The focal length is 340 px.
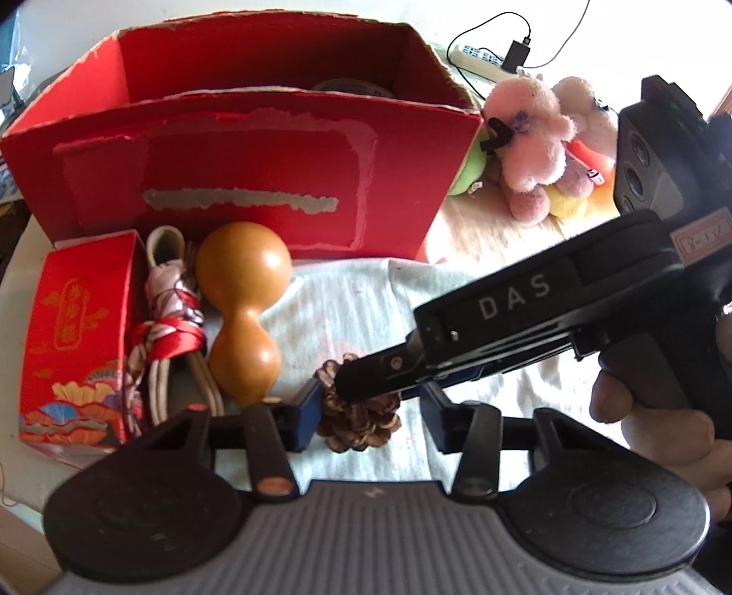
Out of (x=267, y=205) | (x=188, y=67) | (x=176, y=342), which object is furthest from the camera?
(x=188, y=67)

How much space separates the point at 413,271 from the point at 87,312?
0.216 metres

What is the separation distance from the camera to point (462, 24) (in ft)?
1.763

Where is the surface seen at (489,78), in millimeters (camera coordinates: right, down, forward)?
(214, -430, 523)

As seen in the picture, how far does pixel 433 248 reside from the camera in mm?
266

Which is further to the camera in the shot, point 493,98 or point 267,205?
point 493,98

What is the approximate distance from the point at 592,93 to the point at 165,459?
397mm

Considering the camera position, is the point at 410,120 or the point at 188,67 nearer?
the point at 410,120

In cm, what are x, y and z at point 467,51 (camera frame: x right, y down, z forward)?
(17.6, -49.2, 51.6)

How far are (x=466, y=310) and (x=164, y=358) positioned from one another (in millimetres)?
140

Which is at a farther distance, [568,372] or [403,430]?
[568,372]

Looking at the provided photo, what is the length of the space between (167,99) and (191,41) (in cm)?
19.2

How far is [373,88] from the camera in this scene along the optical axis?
288 millimetres

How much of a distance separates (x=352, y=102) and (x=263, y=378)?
5.53 inches

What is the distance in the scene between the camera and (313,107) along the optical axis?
135 mm

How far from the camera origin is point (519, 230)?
30.5 centimetres

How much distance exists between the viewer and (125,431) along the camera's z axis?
0.119 metres

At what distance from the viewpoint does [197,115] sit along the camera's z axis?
12.3cm

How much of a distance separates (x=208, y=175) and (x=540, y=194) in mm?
272

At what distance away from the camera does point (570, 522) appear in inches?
1.73

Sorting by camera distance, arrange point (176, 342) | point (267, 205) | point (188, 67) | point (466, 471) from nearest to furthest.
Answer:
point (466, 471)
point (176, 342)
point (267, 205)
point (188, 67)

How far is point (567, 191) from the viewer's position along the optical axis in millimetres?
277

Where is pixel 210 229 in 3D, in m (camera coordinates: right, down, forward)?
(-0.104, -0.046, 0.192)
